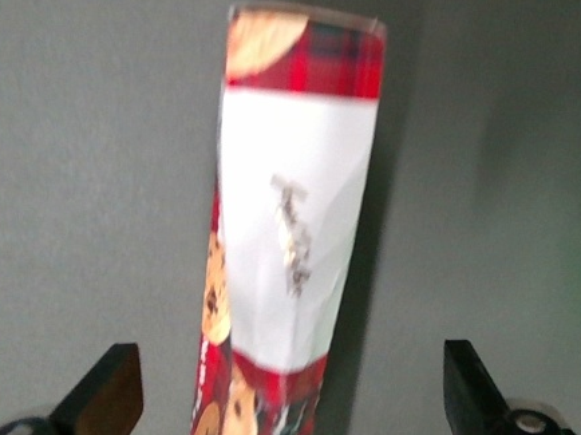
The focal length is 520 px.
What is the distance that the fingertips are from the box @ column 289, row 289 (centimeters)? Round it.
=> I estimate 4cm.
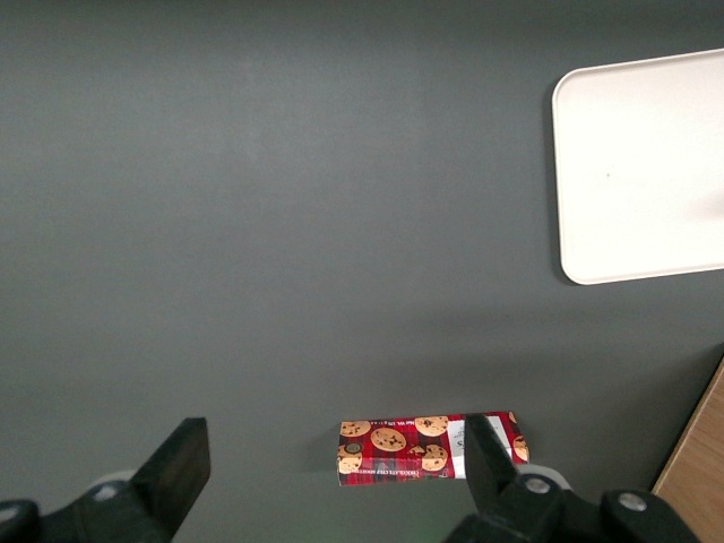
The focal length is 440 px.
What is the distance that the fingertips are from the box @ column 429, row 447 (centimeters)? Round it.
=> I estimate 44cm.
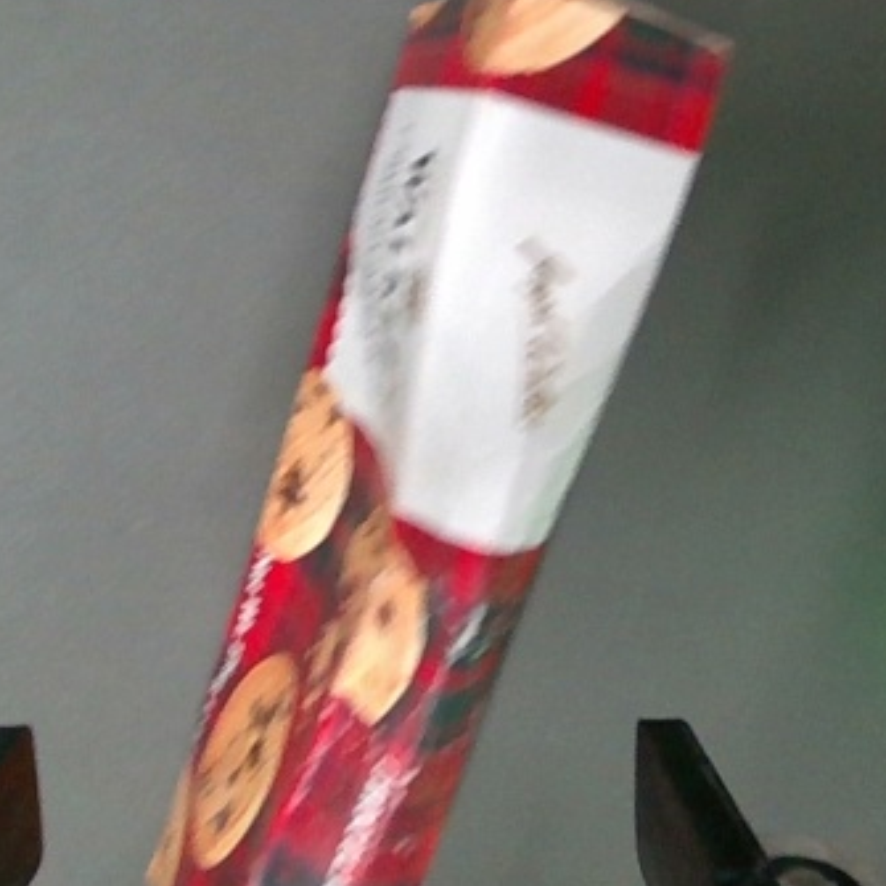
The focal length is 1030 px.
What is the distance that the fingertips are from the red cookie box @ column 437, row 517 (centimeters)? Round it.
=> I estimate 4cm.
